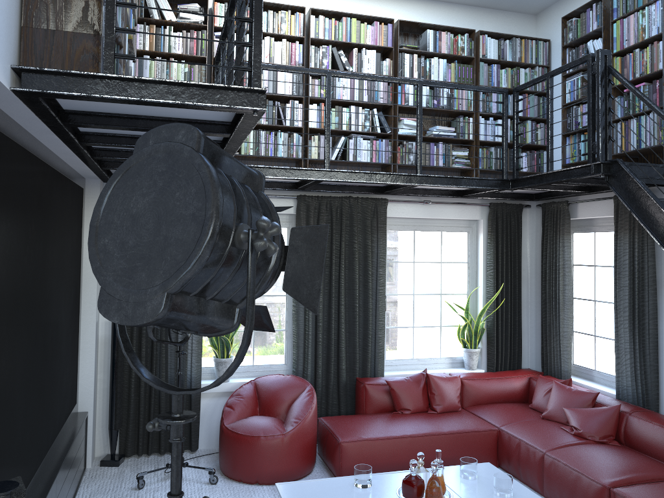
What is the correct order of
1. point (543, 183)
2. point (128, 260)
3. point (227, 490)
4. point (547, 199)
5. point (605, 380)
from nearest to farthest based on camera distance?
point (128, 260), point (227, 490), point (543, 183), point (605, 380), point (547, 199)

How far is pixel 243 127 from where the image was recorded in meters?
2.70

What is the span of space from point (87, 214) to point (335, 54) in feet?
8.85

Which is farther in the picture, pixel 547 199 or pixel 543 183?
pixel 547 199

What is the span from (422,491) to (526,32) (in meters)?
4.99

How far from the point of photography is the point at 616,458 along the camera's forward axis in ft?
13.5

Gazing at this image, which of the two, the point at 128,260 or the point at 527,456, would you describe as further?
the point at 527,456

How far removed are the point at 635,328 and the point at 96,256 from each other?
16.0ft

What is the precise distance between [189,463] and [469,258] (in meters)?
3.47

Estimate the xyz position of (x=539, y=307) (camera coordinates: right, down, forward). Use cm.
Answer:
(226, 89, 628)

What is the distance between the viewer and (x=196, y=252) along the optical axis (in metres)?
0.96

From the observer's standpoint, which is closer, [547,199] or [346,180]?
[346,180]

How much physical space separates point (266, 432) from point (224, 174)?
3.92 metres

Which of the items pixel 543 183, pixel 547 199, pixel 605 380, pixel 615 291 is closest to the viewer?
pixel 543 183

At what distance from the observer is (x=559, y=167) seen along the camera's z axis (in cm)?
601

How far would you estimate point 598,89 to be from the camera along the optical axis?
4.18 m

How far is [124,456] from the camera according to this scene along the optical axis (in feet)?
16.4

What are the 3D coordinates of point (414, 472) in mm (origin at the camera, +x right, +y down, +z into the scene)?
(538, 1603, 3737)

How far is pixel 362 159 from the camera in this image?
5554mm

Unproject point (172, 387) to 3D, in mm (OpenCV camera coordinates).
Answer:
(-309, 313, 1115)

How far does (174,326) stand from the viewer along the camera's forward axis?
1.05 m

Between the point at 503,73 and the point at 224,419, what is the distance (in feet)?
14.4

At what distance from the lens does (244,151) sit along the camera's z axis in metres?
5.25
